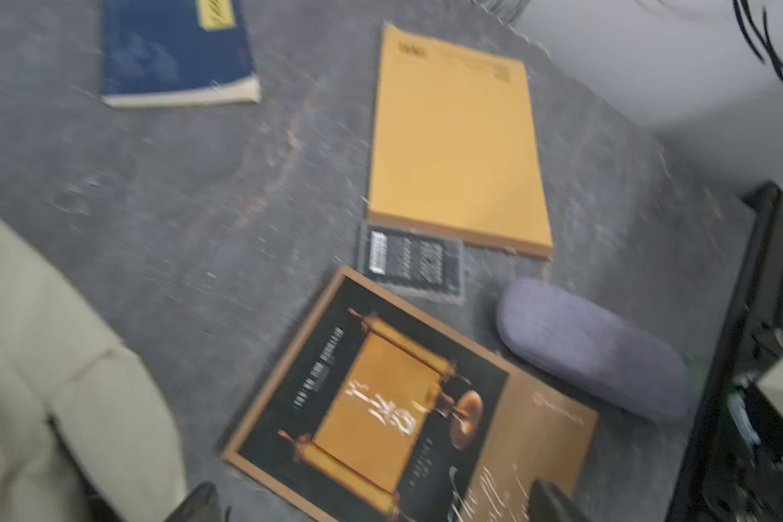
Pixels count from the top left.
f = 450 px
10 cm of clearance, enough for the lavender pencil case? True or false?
True.
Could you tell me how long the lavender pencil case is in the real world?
The overall length of the lavender pencil case works out to 16.6 cm.
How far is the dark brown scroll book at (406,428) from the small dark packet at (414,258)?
Measured point to point, the dark brown scroll book and the small dark packet are 12.6 cm apart.
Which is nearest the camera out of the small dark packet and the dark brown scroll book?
Comparing the small dark packet and the dark brown scroll book, the smaller distance from the camera belongs to the dark brown scroll book.
